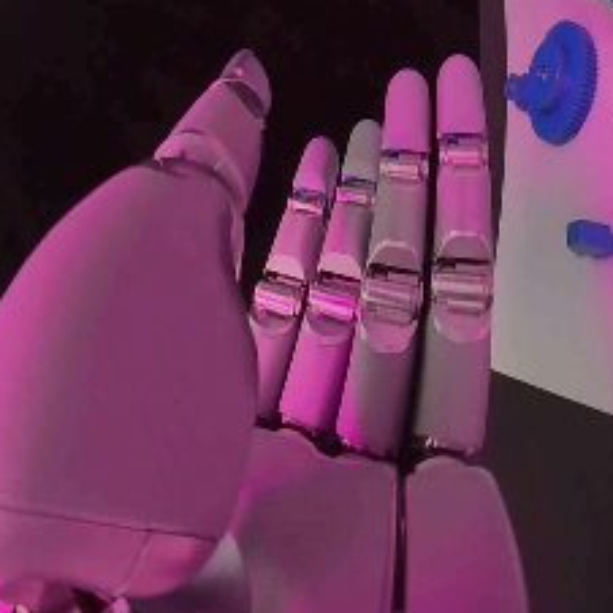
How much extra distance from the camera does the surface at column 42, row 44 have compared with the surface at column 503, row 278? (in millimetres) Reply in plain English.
320 millimetres more distance.

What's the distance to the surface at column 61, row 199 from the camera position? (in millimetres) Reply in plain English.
It's about 601 millimetres away.

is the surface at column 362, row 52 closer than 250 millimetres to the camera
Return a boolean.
false

